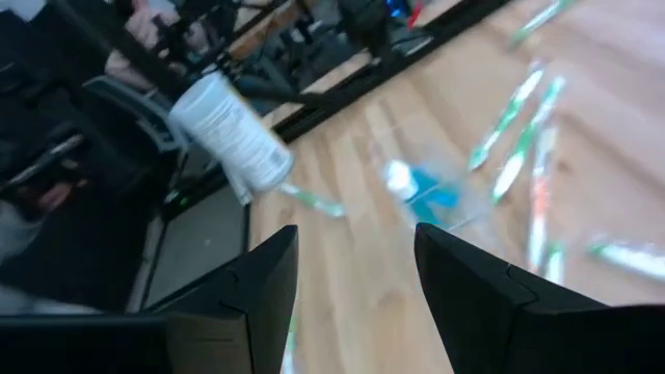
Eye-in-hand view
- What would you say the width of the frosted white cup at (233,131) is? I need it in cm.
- Around 10.5 cm, I'd say.
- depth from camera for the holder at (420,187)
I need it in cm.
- I'd say 36.4 cm.
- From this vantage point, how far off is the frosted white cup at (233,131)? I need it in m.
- I'd say 0.573 m.
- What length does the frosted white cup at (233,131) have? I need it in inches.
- I'd put the frosted white cup at (233,131) at 8.9 in.
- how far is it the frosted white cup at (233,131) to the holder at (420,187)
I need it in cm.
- Just about 34.6 cm.
